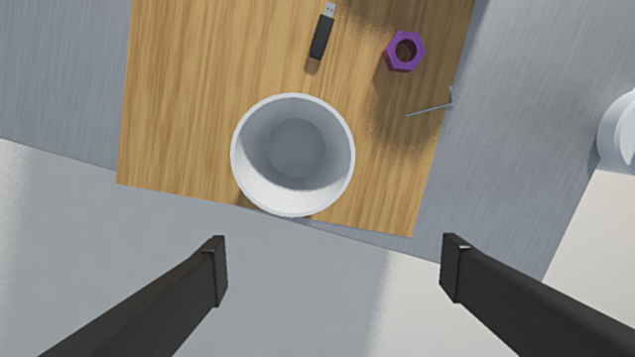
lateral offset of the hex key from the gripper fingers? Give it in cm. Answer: Right 11.4cm
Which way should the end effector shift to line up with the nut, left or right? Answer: Right
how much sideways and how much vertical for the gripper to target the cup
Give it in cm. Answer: Left 2.8cm / up 2.4cm
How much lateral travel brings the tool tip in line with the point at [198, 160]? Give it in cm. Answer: Left 12.2cm
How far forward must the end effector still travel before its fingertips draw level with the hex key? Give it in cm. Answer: 18.0cm
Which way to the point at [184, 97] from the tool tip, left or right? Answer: Left
